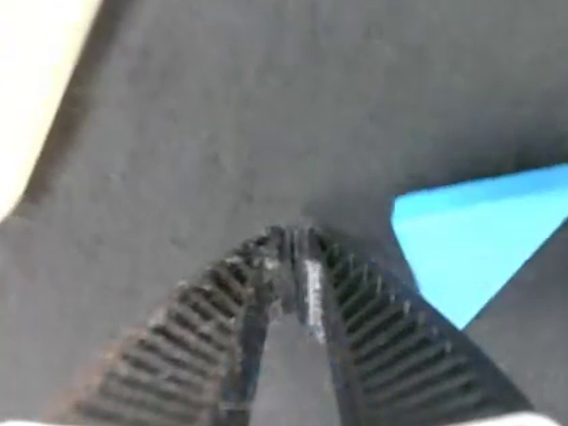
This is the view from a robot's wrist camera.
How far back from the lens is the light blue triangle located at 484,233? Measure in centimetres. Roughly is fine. about 11 cm
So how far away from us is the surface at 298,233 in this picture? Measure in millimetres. about 129 mm
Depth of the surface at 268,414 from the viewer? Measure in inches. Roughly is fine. about 7 in
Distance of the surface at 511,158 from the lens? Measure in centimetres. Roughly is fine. about 11 cm
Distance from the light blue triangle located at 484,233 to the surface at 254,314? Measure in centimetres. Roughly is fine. about 4 cm
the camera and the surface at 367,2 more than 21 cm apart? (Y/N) N
